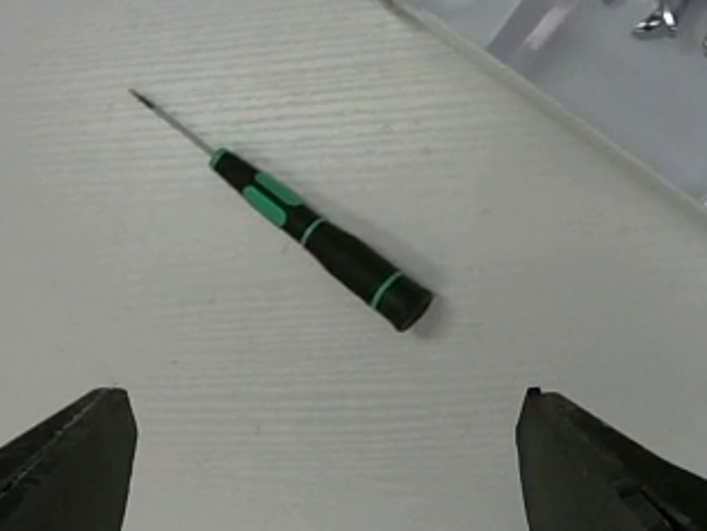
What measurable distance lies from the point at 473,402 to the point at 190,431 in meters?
0.110

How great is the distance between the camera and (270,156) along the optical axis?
1.100ft

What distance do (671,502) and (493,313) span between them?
21.8cm

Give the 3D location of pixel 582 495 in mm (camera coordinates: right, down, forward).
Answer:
(28, 28, 109)

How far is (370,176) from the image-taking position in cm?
32.4

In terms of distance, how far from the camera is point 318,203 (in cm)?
32.9

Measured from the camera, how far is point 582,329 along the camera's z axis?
30.1 centimetres

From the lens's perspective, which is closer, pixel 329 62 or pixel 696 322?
pixel 696 322

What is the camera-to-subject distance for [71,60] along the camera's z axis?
14.23 inches

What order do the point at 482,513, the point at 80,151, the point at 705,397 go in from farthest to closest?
the point at 80,151 → the point at 482,513 → the point at 705,397

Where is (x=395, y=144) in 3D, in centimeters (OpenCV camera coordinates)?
(1.5, -4.3, 32.1)

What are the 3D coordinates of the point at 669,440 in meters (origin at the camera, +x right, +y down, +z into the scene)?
(0.102, 0.057, 0.293)

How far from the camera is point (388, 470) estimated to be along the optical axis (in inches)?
12.59

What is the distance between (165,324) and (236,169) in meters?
0.067

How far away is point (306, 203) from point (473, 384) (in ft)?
0.284

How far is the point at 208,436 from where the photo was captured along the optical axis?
1.117 feet

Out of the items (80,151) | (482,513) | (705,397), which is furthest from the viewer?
(80,151)

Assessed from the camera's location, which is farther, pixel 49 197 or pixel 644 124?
pixel 49 197

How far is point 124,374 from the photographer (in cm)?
35.2

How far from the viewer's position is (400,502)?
319 mm

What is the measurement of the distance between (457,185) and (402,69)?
4.6 centimetres

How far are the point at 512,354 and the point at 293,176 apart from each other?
0.335 ft

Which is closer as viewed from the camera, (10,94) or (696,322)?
(696,322)
